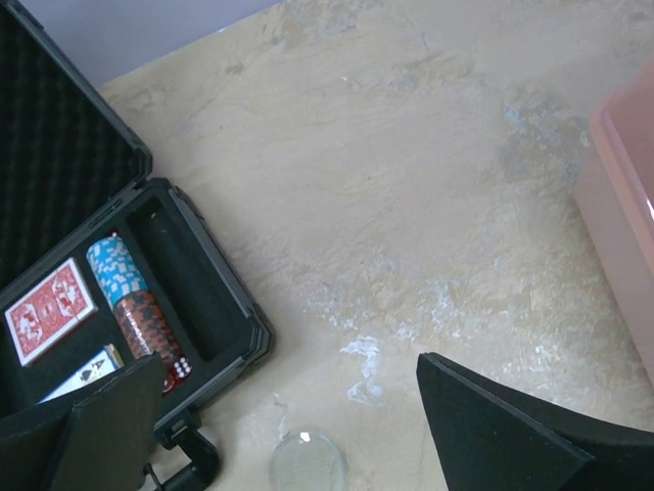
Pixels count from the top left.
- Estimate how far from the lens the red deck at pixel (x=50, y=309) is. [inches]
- 16.0 inches.
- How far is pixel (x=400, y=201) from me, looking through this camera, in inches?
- 16.5 inches.
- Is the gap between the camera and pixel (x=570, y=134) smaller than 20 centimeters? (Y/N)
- N.
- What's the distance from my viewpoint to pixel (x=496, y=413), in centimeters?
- 9.2 centimeters.
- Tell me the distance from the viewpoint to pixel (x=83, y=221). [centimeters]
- 43.4 centimeters.
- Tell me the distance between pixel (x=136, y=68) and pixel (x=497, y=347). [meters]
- 0.533 meters.
